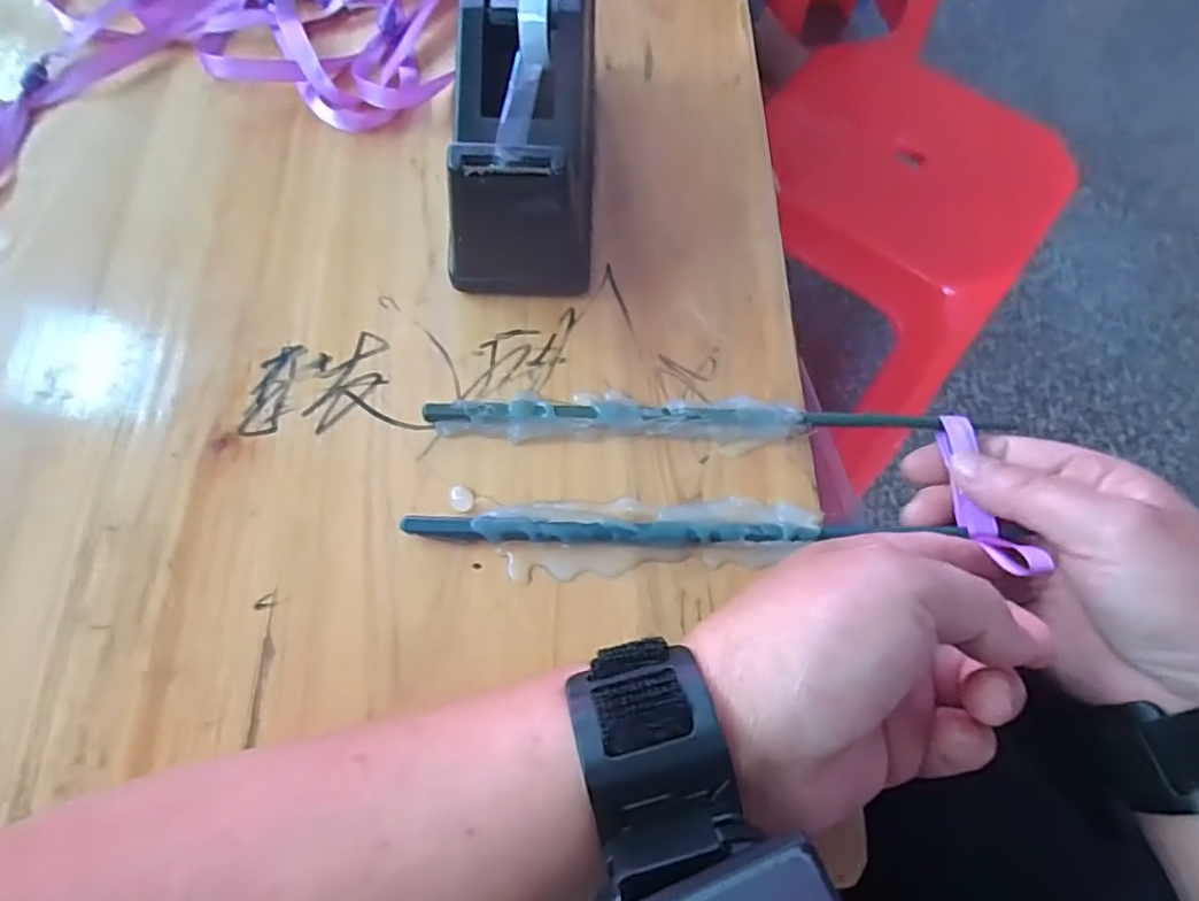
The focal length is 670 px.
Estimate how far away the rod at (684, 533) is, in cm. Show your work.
Endpoints: (401, 522), (966, 537)
Real size ~ 21.1 cm
Size in the image = sqrt((966 - 401)**2 + (537 - 522)**2) = 565 px
Depth = focal length * real size / size in the image = 670 * 21.1 / 565 = 25.0 cm
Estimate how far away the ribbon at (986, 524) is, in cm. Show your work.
Endpoints: (938, 416), (1035, 577)
Real size ~ 7.1 cm
Size in the image = sqrt((1035 - 938)**2 + (577 - 416)**2) = 188 px
Depth = focal length * real size / size in the image = 670 * 7.1 / 188 = 25.3 cm
